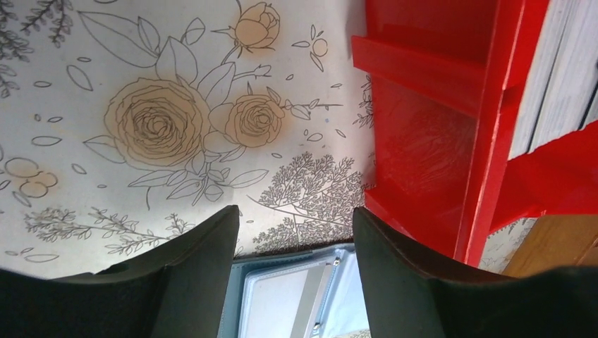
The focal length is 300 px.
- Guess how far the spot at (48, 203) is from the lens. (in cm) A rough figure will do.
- 12 cm
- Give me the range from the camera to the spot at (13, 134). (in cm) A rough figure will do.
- 11 cm
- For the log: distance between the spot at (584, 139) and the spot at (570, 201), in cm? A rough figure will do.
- 4 cm
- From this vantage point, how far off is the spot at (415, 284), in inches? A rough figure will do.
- 3 in
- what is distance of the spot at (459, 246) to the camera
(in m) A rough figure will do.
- 0.12 m
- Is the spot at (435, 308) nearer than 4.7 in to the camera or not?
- yes
